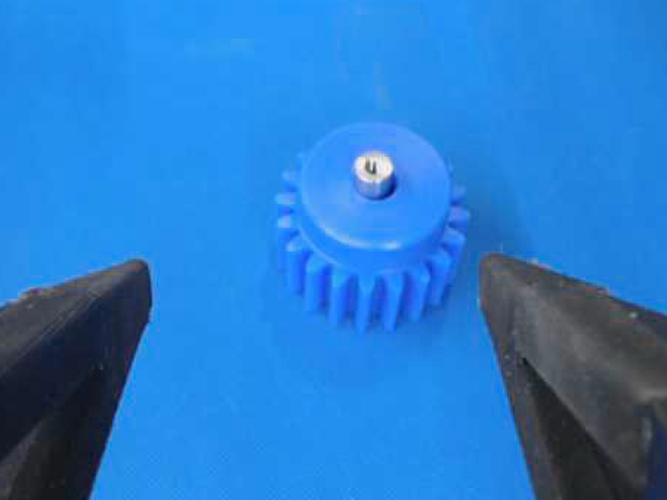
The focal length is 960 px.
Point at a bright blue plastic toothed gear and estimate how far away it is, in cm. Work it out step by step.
Location: (370, 256)
Opposite edges: (372, 123), (372, 320)
Apparent size = 320 - 123 = 197 px
Physical size: about 6.5 cm
Distance = focal length * physical size / apparent size = 960 * 6.5 / 197 = 31.7 cm
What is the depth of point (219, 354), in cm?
31.8
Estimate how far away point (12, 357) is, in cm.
10.5
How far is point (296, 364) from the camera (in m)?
0.316
